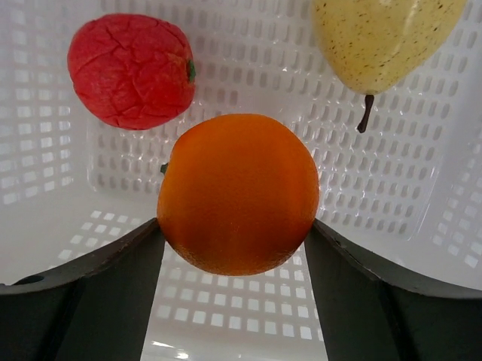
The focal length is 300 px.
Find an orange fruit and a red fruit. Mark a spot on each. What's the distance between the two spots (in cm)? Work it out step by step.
Orange fruit: pixel (239, 193), depth ≈ 11.6 cm
Red fruit: pixel (129, 62), depth ≈ 14.7 cm
Offset in the image plane ≈ 8.5 cm
Depth offset = 14.7 − 11.6 = 3.1 cm
Straight-line distance = √(offset in the image plane² + depth offset²) = √(8.5² + 3.1²) = 9.0 cm
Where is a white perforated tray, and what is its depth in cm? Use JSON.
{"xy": [83, 178], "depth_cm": 23.4}
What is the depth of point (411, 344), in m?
0.061
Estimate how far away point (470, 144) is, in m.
0.207
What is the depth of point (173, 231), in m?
0.122
